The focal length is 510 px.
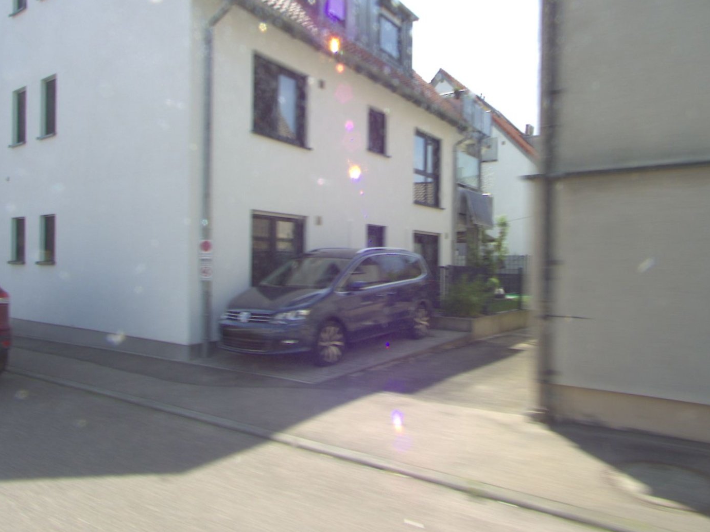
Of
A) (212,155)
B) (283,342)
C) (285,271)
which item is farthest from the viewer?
(285,271)

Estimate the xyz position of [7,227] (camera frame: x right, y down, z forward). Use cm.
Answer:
(-797, -87, 1189)

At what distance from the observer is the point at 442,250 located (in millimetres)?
15355

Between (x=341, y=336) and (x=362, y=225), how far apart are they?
4722 millimetres

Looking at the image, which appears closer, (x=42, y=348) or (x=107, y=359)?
(x=107, y=359)

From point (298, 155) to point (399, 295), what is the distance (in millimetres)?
3360

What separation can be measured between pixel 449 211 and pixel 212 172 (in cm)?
914

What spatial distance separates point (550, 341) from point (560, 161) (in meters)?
1.61

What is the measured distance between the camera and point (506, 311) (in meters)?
13.1

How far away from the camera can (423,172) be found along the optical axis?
14580 millimetres

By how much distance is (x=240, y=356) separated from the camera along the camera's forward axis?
322 inches

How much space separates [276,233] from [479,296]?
15.5 feet

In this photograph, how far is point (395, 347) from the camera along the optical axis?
9068mm

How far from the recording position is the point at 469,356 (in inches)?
350

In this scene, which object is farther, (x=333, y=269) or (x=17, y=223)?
(x=17, y=223)

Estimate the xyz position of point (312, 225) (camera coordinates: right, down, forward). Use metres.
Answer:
(-0.86, -0.81, 10.36)

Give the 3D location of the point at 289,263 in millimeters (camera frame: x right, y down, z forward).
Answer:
(-1149, -39, 8958)

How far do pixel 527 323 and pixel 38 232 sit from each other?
11935mm

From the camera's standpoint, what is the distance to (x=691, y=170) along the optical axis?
401 centimetres

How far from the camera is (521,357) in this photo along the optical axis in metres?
8.89

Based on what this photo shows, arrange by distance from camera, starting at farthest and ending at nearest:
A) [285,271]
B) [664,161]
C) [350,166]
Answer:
[350,166] > [285,271] > [664,161]

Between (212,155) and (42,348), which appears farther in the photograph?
(42,348)

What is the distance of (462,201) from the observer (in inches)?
642
